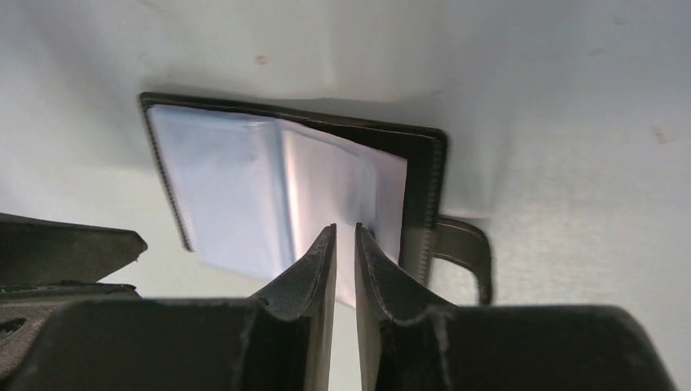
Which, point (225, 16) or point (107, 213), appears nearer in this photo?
point (225, 16)

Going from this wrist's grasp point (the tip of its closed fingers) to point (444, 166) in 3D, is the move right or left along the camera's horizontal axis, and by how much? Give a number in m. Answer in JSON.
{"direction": "right", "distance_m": 0.040}

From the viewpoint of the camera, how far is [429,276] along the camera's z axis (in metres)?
0.169

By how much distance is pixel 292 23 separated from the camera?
136 millimetres

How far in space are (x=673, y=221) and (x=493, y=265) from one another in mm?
63

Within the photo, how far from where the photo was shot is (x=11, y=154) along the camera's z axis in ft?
0.902

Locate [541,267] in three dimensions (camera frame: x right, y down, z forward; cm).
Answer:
(8.1, 3.0, 14.6)

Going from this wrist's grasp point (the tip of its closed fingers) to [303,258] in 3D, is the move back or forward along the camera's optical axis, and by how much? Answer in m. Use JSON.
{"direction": "back", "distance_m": 0.043}

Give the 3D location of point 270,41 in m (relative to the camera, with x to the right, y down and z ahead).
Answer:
(-0.032, -0.063, 0.143)

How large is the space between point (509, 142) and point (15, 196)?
15.84 inches

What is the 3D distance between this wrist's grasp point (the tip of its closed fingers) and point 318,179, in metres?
0.030

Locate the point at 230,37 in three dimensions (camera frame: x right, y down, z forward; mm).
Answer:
(-50, -68, 149)

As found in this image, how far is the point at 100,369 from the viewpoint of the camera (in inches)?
1.15

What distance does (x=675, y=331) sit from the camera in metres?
0.137

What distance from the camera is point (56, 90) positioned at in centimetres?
21.3

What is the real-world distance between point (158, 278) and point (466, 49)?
0.280 metres

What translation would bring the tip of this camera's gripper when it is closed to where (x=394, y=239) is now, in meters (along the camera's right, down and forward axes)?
(0.023, 0.003, 0.011)

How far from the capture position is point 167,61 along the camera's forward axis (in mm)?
169

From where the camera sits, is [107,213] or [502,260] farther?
[107,213]

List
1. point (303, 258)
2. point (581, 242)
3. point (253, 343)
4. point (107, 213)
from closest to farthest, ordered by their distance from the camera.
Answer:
point (253, 343) < point (303, 258) < point (581, 242) < point (107, 213)

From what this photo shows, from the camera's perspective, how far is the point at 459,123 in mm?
130

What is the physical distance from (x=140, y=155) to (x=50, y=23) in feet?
0.261

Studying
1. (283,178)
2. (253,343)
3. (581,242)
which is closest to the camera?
(253,343)

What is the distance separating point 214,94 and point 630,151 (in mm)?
169

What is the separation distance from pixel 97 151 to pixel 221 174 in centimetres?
11.4

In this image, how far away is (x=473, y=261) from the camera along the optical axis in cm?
15.6

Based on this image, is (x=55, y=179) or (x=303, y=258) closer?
(x=303, y=258)
